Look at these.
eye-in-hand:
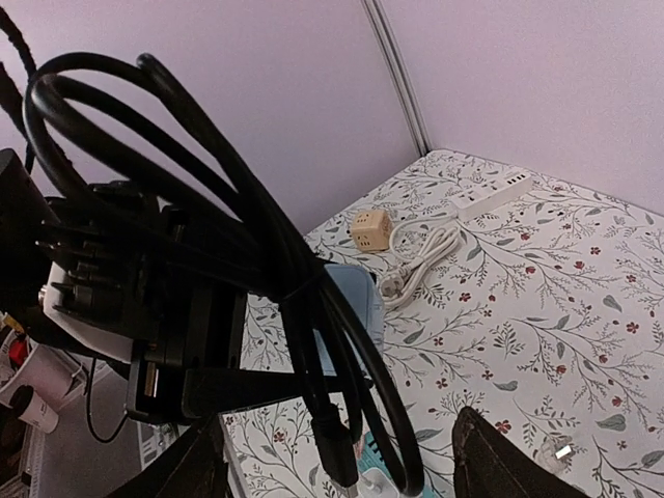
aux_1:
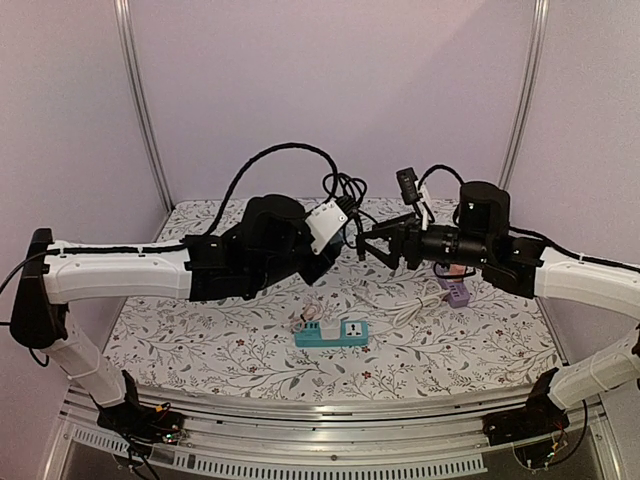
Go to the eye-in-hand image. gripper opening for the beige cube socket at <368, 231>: 0.074 meters
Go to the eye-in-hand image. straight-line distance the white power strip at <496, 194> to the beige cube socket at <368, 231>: 0.236 meters
